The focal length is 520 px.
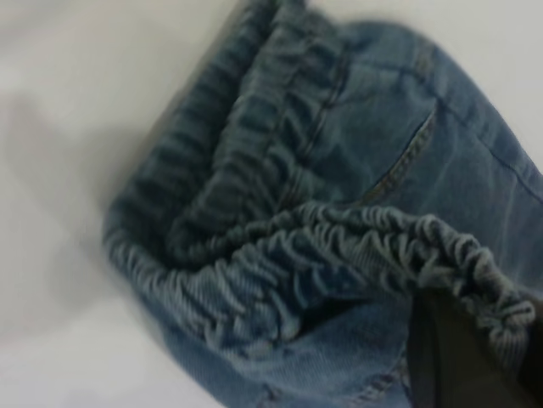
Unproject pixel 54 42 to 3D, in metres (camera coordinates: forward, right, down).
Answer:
(0.182, -0.077, -0.058)

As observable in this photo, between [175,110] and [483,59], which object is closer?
[175,110]

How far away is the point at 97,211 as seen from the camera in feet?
0.67

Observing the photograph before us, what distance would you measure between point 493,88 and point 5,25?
288 mm

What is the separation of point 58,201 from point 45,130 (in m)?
0.03

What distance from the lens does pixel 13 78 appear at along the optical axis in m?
0.18

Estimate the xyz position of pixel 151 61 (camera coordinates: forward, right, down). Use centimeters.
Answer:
(20.3, -4.9, -5.8)

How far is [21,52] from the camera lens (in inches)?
6.94

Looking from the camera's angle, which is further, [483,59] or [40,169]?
[483,59]

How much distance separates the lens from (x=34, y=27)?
0.581 feet

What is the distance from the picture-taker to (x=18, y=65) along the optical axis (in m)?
0.18

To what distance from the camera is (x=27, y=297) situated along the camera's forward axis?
0.19m

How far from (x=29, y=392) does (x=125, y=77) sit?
126 mm

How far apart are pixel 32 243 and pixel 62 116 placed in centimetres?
4.7

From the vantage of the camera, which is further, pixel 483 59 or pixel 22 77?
pixel 483 59

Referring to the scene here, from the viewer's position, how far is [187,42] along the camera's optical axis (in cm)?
21.0

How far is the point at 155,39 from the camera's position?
0.20 meters

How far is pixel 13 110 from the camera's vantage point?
17.9 centimetres

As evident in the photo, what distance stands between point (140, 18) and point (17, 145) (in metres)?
0.07

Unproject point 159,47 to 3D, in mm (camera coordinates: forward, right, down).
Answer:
(204, -46, -64)

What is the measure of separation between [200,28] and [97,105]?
0.05 meters
